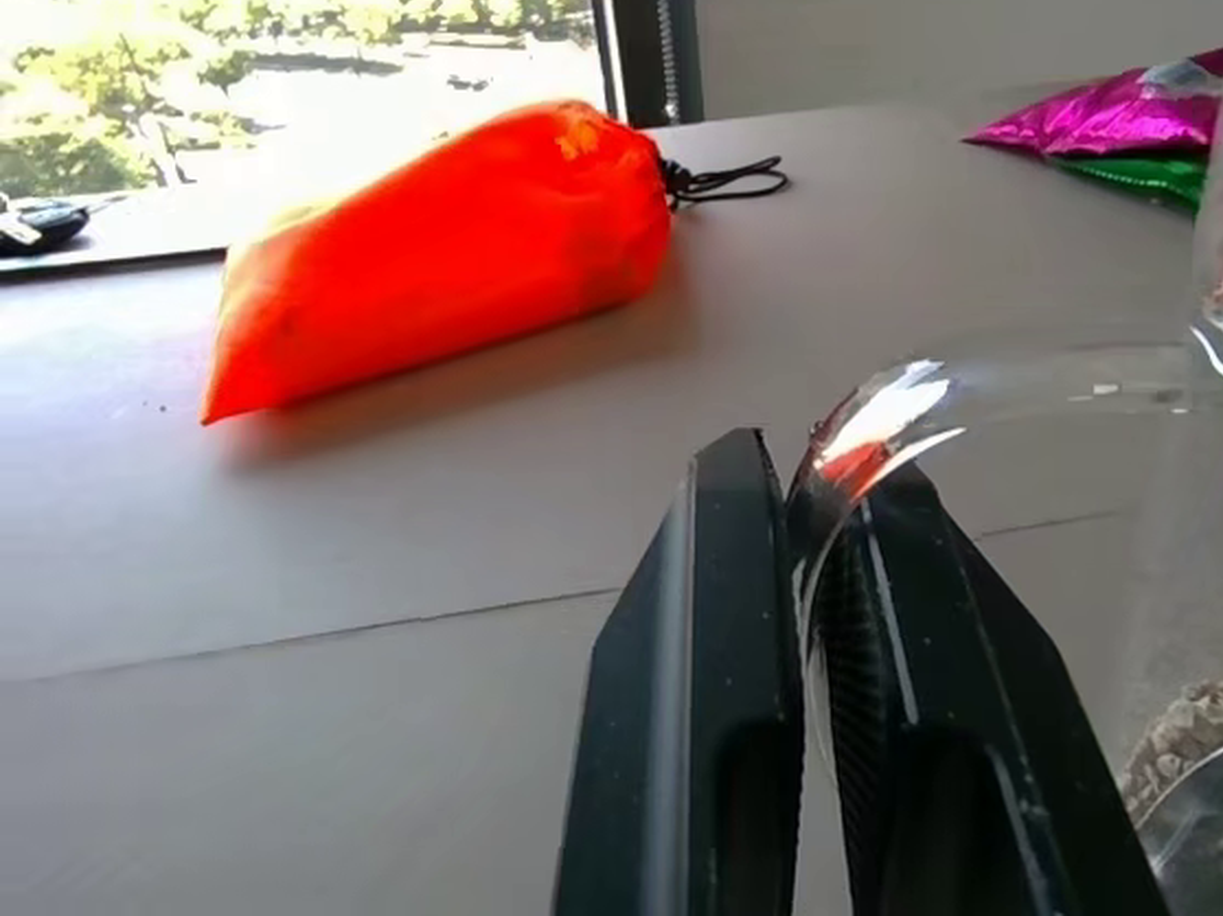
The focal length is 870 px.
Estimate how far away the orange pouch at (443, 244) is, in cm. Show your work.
Real span ≈ 15.5 cm
Opposite edges: (220, 312), (663, 178)
Span in pixels = √((663 - 220)² + (312 - 178)²) = 463 px
Distance = focal length × real span / span in pixels = 870 × 15.5 / 463 = 29.1 cm
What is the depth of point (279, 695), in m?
0.178
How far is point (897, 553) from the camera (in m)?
0.071
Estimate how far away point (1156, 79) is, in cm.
37.8
